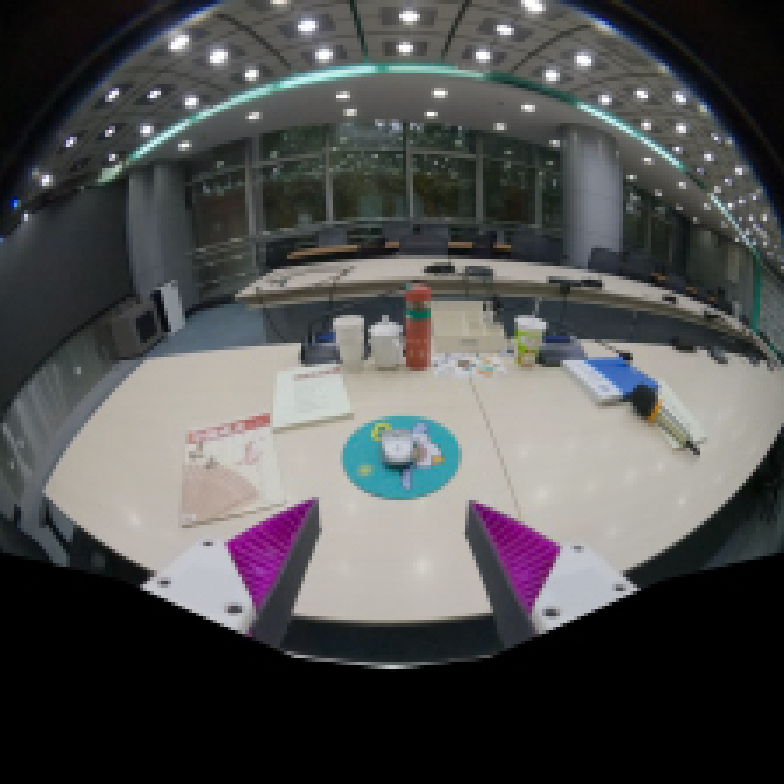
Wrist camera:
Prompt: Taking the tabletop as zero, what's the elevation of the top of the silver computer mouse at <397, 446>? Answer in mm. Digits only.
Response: 39

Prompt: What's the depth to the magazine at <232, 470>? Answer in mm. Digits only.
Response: 524

